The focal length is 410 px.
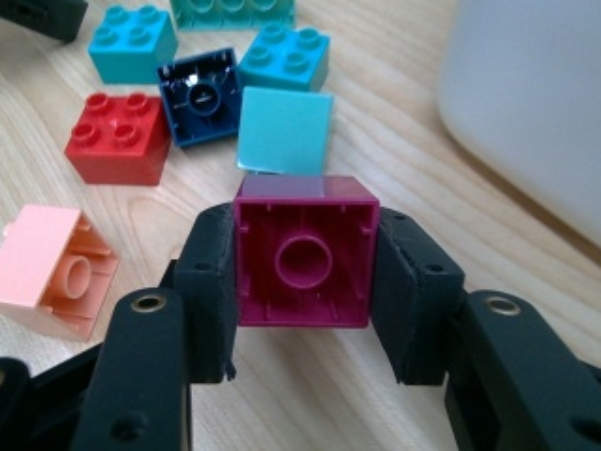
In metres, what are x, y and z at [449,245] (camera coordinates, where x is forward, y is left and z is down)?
(0.144, -0.051, 0.007)

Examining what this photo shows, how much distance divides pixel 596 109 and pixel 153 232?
13.9cm

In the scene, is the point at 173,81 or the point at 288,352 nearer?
the point at 288,352

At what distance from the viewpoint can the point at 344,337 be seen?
0.128 meters

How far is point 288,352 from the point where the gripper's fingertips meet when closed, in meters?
0.035

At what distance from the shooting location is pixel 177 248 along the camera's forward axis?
0.144 metres

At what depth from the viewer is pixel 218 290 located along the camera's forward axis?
0.073 m

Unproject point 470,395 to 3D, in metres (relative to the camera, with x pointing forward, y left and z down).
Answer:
(0.071, -0.028, 0.029)

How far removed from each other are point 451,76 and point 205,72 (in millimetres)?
93

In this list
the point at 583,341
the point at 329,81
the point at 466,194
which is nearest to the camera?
the point at 583,341

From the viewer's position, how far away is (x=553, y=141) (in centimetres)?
12.4

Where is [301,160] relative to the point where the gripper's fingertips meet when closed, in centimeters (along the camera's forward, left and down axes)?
(3.0, 0.0, -2.9)

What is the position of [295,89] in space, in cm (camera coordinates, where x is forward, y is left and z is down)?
(16.7, 0.2, -5.6)

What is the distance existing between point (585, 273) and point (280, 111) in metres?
0.113

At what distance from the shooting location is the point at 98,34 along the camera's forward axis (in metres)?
0.177

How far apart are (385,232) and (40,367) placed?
0.114 meters

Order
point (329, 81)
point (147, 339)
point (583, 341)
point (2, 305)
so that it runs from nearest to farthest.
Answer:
point (147, 339) < point (2, 305) < point (583, 341) < point (329, 81)

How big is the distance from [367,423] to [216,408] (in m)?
0.043

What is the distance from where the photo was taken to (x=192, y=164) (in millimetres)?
165

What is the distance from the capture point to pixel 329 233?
0.322 ft

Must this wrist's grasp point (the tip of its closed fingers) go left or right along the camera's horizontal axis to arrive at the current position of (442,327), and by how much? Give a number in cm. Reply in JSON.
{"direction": "right", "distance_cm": 2.6}

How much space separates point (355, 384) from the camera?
0.121 meters

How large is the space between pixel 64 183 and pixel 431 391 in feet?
0.509

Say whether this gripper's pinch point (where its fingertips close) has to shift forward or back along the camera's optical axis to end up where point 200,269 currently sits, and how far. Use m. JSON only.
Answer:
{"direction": "back", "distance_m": 0.039}

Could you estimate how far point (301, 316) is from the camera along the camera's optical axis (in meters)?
0.097

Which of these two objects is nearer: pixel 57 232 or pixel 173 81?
pixel 57 232

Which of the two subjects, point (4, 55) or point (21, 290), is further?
point (4, 55)
